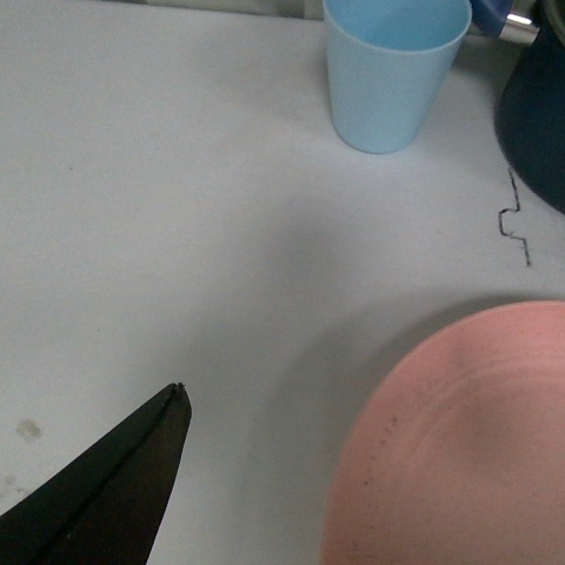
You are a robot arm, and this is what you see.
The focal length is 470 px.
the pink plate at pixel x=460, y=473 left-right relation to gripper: Right
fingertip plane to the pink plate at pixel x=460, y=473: 6.8 centimeters
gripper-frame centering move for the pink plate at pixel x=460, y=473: 5.3 centimeters right, then 11.4 centimeters down
